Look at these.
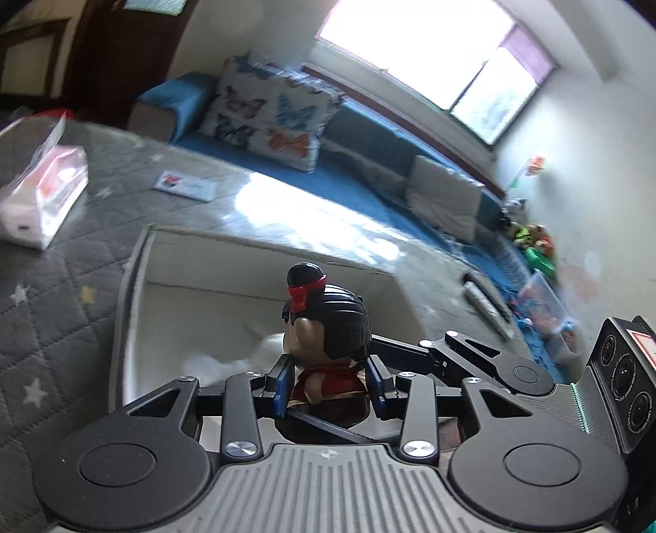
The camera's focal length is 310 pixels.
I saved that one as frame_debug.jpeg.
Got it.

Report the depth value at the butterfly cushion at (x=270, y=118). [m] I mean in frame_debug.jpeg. 1.3 m
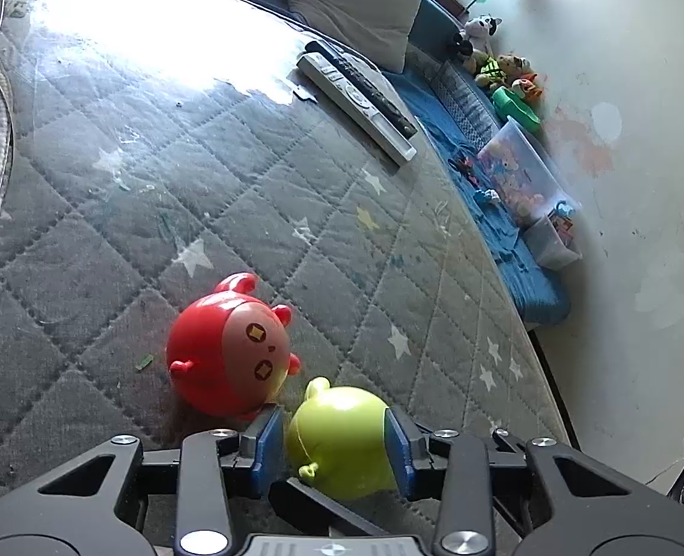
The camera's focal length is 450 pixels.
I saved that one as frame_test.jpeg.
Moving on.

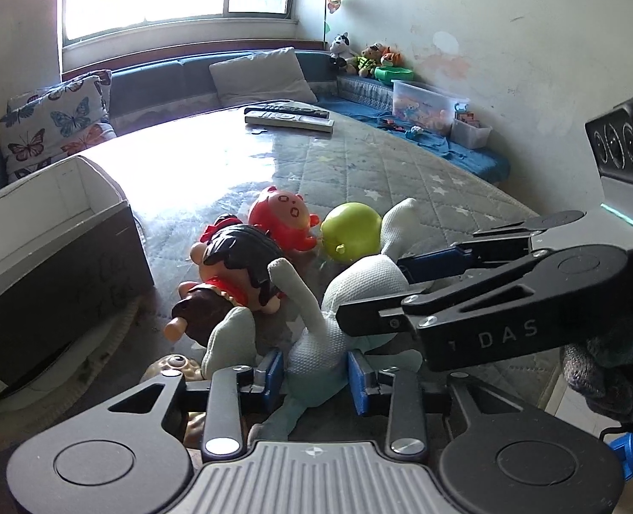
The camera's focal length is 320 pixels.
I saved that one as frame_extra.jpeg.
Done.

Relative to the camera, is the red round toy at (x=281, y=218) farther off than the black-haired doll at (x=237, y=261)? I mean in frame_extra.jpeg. yep
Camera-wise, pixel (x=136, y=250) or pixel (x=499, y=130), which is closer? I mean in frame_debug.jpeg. pixel (x=136, y=250)
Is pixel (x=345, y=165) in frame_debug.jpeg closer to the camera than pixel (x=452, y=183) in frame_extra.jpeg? nope
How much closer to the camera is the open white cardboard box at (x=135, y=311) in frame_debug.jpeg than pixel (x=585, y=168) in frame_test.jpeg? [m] 1.6 m
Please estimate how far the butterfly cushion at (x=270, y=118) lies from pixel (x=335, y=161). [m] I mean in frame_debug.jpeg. 0.5 m
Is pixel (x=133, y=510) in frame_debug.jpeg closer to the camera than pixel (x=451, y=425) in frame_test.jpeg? yep
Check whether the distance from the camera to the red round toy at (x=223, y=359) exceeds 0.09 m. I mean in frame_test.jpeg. yep
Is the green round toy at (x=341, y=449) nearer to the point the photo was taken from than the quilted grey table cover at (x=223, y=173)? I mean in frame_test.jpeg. yep
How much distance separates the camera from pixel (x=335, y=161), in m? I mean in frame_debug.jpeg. 1.7 m
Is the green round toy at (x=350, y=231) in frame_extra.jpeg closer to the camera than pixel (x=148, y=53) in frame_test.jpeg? yep
